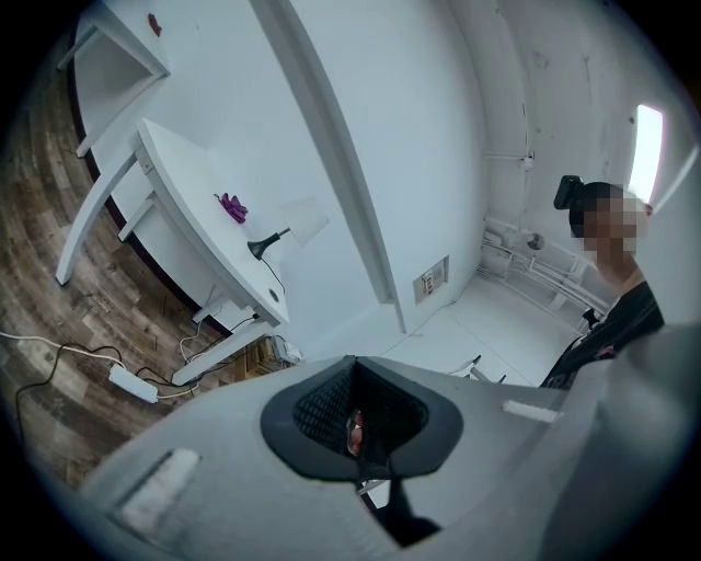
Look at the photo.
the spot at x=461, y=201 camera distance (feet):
4.5
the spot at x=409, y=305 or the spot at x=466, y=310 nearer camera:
spot at x=409, y=305
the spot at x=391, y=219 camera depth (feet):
3.6
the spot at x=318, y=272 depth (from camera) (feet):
4.0
